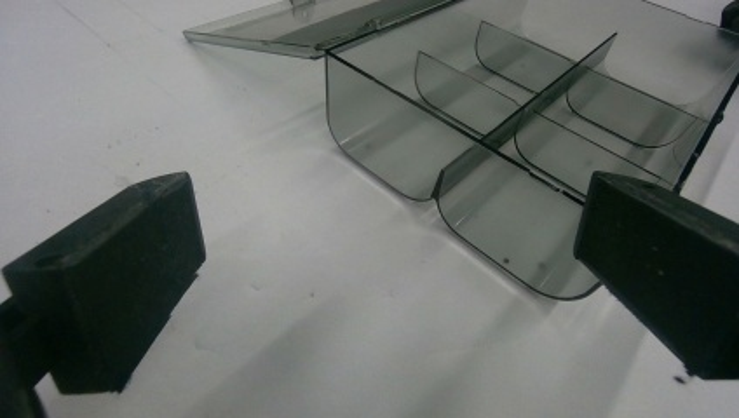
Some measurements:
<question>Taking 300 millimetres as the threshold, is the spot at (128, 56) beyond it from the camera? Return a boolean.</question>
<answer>False</answer>
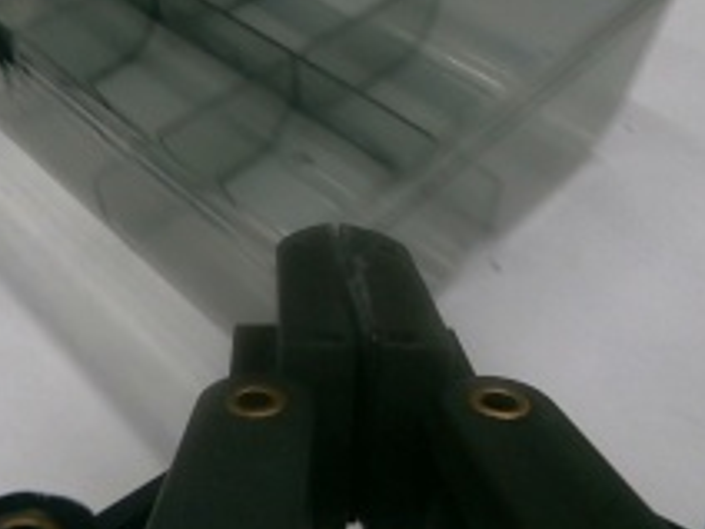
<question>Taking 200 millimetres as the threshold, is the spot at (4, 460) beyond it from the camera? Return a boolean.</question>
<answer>False</answer>
